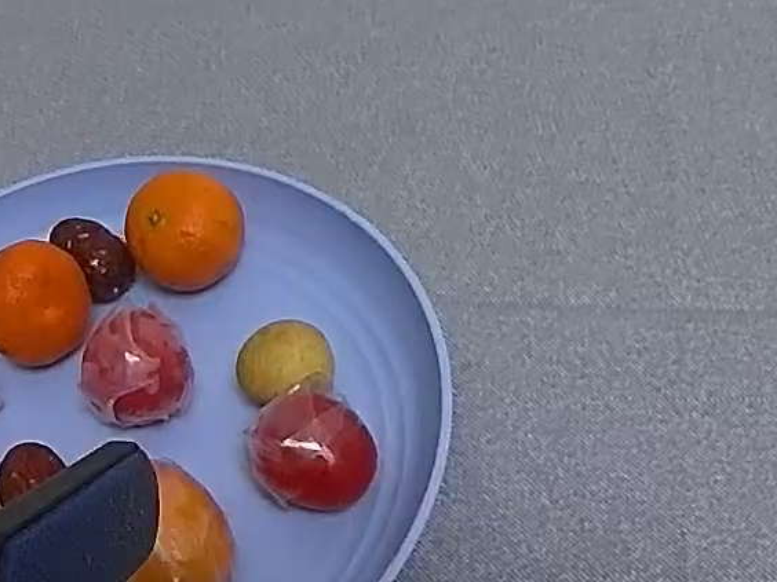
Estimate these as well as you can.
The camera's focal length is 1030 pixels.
How wide do my fingers need to spread to hold the plastic-wrapped red fruit seen at (313, 451)? -> approx. 3.5 cm
Find the distance between the plastic-wrapped red fruit seen at (313, 451) and the camera. -> approx. 25.6 cm
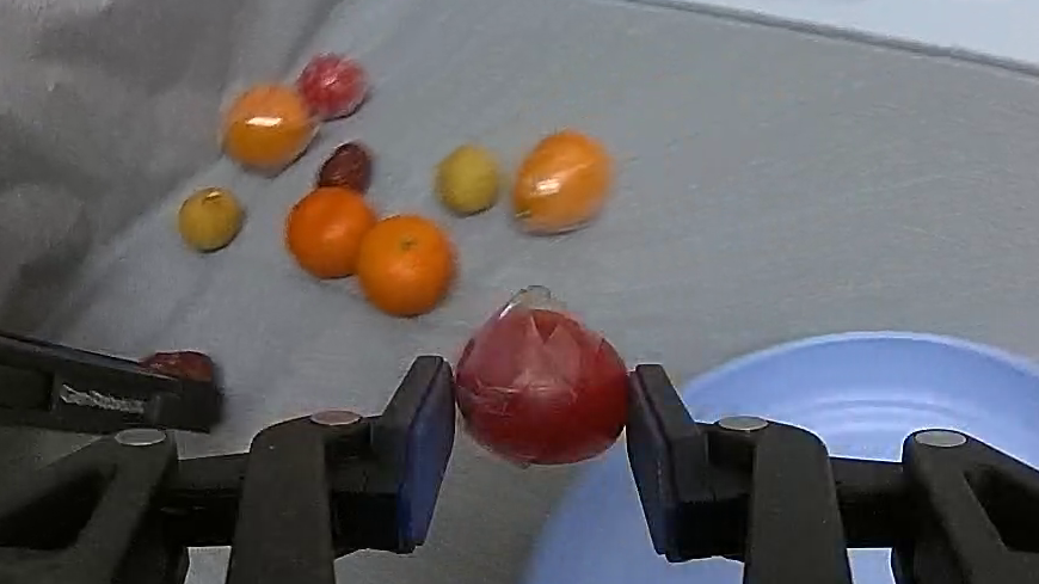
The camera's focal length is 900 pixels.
How wide do my fingers need to spread to hold the red fruit seen at (539, 383)? -> approx. 2.8 cm
Find the distance between the orange seen at (406, 265) and the camera. -> approx. 32.3 cm
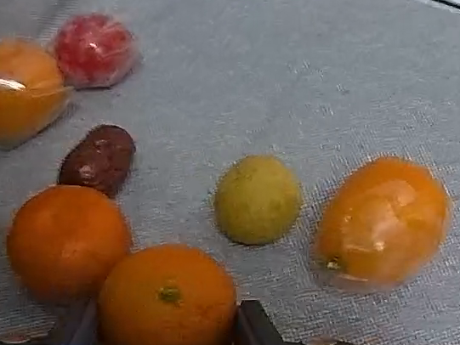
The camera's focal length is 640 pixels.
Find the distance between the orange seen at (166, 306) and the camera. -> approx. 13.7 cm
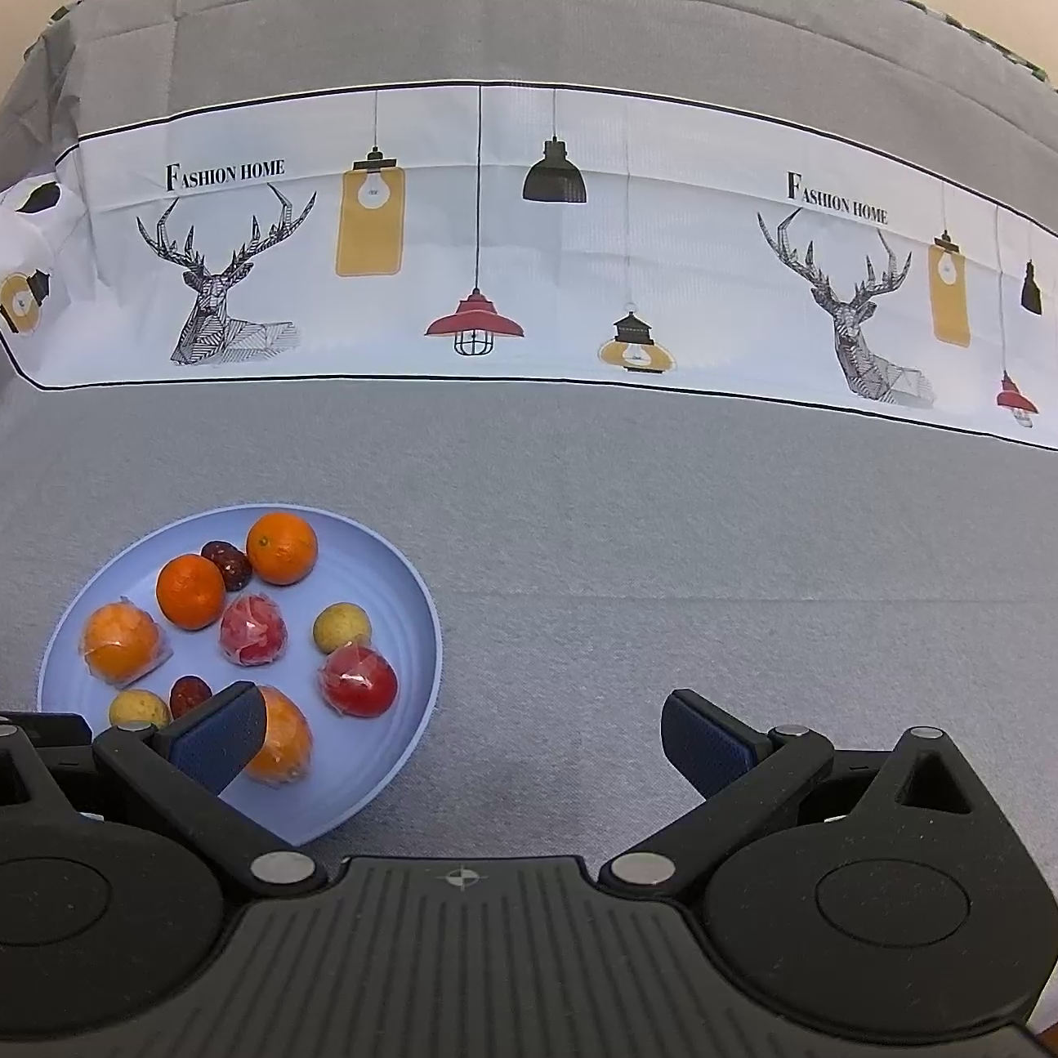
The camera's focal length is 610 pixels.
Find the distance between the yellowish fruit seen at (345, 621) and the camera. -> approx. 27.7 cm
